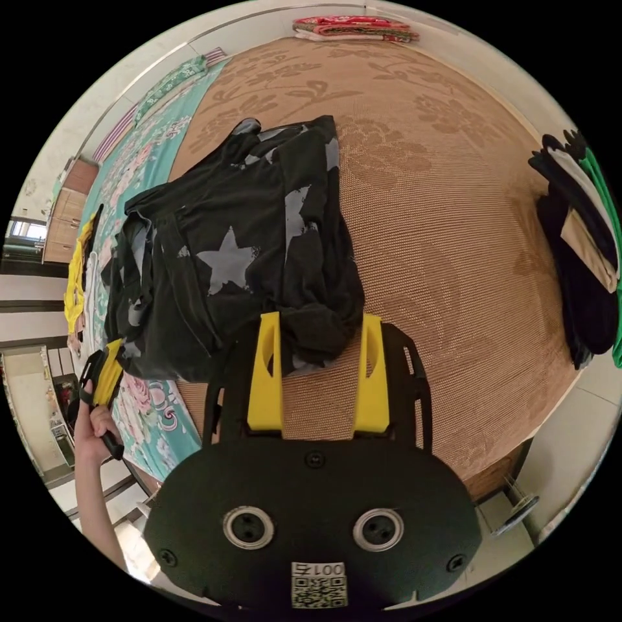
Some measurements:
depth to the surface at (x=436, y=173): 14 cm.
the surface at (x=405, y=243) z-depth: 16 cm.
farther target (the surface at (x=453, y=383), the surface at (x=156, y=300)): The surface at (x=156, y=300).
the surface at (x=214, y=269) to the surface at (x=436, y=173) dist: 27 cm.
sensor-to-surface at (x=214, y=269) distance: 17 cm.
